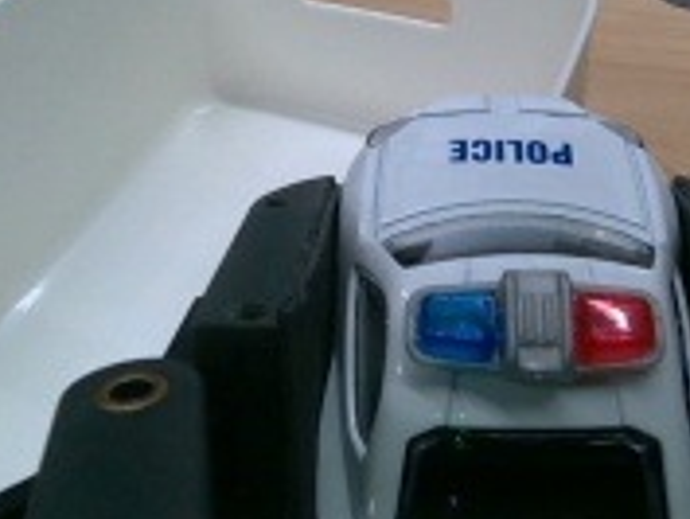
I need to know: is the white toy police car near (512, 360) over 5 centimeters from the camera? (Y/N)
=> Y.
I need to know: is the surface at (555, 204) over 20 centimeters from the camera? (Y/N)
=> N.
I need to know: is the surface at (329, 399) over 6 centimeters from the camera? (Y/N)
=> Y.
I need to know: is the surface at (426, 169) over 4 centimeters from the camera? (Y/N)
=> Y.
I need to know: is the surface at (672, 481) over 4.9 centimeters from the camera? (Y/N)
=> Y.
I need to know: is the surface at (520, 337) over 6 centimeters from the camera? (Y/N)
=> Y.
